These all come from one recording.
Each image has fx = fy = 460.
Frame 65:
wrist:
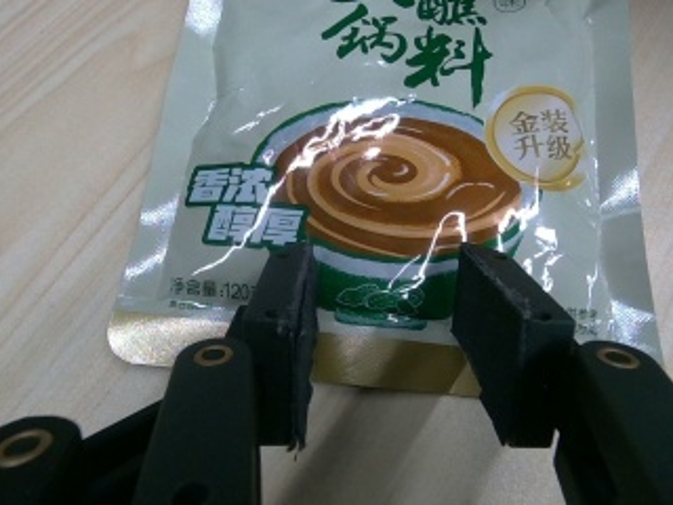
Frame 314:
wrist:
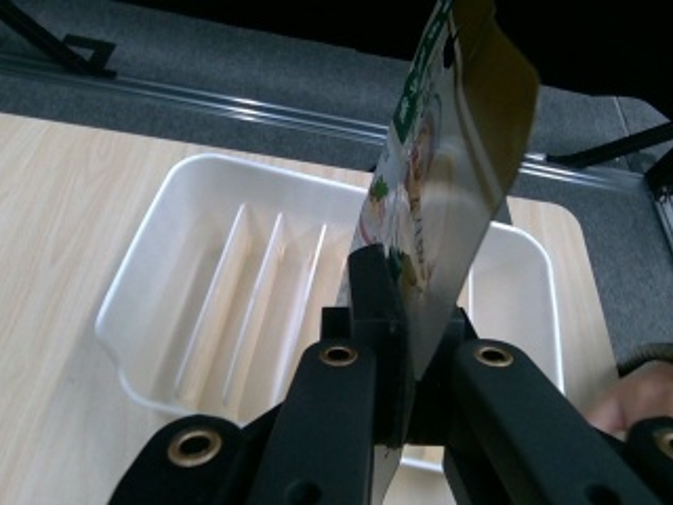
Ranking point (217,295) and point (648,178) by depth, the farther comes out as point (648,178).
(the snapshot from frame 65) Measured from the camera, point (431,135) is 11.6 cm away.
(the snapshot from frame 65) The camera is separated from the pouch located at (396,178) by 11.3 cm.
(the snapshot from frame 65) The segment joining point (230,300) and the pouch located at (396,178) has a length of 5.1 cm.
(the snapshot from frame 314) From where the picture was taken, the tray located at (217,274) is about 28.7 cm away.
